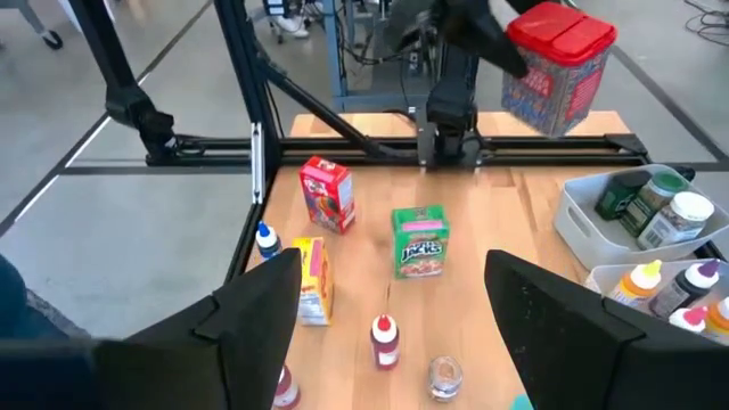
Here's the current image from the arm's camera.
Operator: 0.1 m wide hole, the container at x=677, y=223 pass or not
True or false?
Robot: true
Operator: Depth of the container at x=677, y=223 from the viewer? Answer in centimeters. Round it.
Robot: 51 cm
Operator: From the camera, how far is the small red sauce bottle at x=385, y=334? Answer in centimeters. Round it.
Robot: 42 cm
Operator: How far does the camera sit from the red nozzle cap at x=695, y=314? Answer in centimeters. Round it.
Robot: 40 cm
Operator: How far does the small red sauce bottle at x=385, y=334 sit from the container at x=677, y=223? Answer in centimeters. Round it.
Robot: 44 cm
